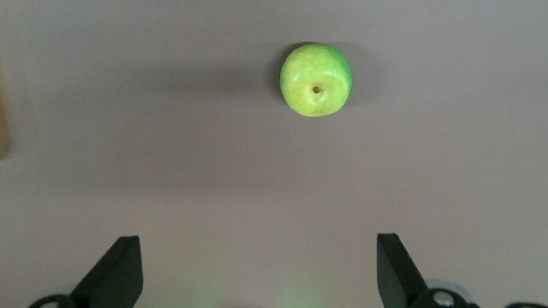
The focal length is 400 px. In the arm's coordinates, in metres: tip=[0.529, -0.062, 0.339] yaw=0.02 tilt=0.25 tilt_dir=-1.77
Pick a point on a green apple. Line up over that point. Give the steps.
Green apple: pixel (314, 80)
Going straight down, the gripper lands at: (289, 45)
Error right in the image ≈ 0.030 m
Error up in the image ≈ -0.024 m
Image right, in the arm's axes = (cos(yaw), sin(yaw)) = (cos(0.02), sin(0.02)) = (1.000, 0.020)
Image up, in the arm's axes = (-sin(yaw), cos(yaw)) = (-0.020, 1.000)
Move = error right × image right + error up × image up = 0.030 × (1.000, 0.020) + (-0.024) × (-0.020, 1.000) = (0.030, -0.023) m
New position = tip + move = (0.529, -0.062) + (0.030, -0.023) = (0.559, -0.085) m
Length of the move = √(0.030² + (-0.023)²) = 0.038 m
Lined up before moving (within 0.02 m)? 0.038 ≥ 0.02, so no
